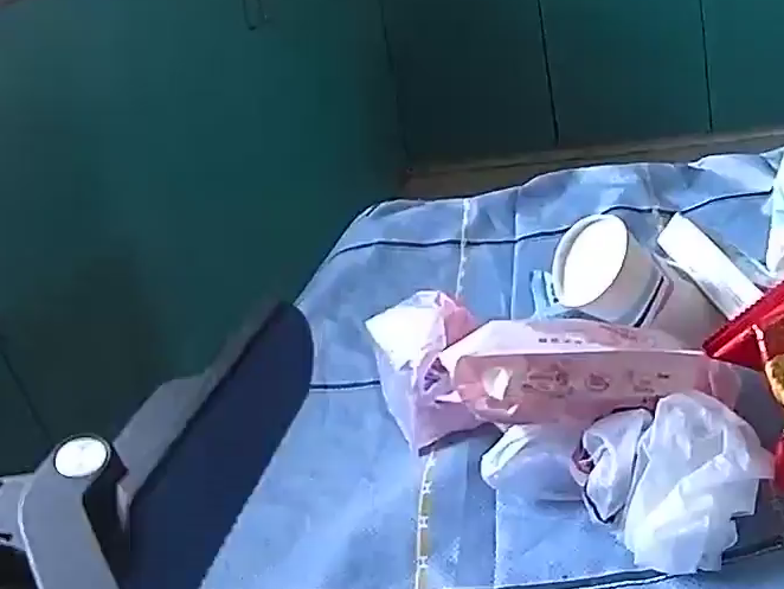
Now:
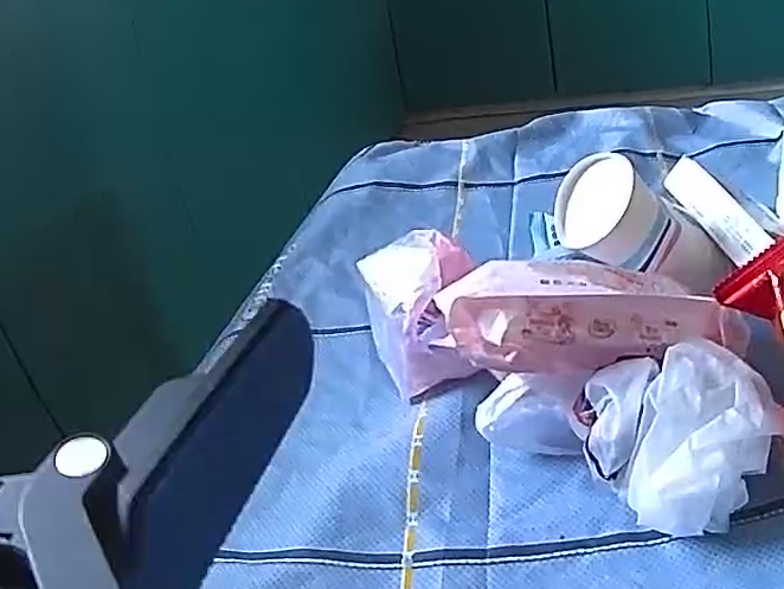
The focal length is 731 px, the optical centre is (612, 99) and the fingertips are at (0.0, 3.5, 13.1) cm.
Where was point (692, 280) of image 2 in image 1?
[685, 333]
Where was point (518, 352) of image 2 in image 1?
[519, 406]
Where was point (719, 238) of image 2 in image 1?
[711, 293]
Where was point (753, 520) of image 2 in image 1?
[744, 558]
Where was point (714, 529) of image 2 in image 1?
[707, 567]
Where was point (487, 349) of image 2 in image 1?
[490, 403]
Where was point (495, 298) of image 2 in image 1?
[497, 356]
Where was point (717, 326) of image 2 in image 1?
[707, 378]
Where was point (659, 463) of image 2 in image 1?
[653, 506]
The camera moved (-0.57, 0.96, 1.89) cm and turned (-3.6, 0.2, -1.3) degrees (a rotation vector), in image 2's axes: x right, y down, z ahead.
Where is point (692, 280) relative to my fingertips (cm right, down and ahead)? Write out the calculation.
Match in image 1: (685, 333)
Lens distortion: too large to triangulate
Depth by eye ≈ 36.8 cm
Right of the camera ≈ 4.1 cm
Down from the camera ≈ 9.3 cm
Offset = (right, down, depth) - fingertips = (4.1, 9.3, 36.8) - (0.0, 3.5, 13.1) = (4.1, 5.8, 23.7) cm
Between the fingers? no
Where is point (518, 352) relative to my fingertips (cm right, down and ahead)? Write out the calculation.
Match in image 1: (519, 406)
Lens distortion: too large to triangulate
Depth by eye ≈ 26.1 cm
Right of the camera ≈ -3.5 cm
Down from the camera ≈ 9.5 cm
Offset = (right, down, depth) - fingertips = (-3.5, 9.5, 26.1) - (0.0, 3.5, 13.1) = (-3.5, 6.0, 13.0) cm
Between the fingers? no
